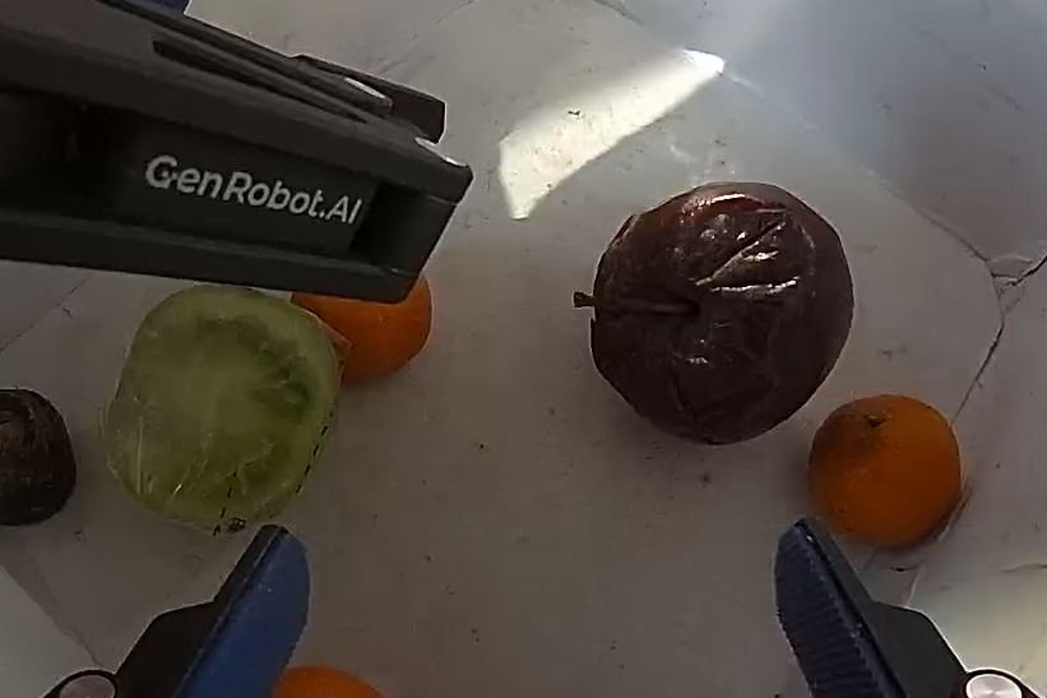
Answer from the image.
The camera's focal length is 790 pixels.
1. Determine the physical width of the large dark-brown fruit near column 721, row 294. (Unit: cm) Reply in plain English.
The breadth of the large dark-brown fruit near column 721, row 294 is about 6 cm.
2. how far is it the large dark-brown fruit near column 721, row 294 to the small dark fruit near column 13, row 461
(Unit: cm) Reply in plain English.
Measured point to point, the large dark-brown fruit near column 721, row 294 and the small dark fruit near column 13, row 461 are 18 cm apart.
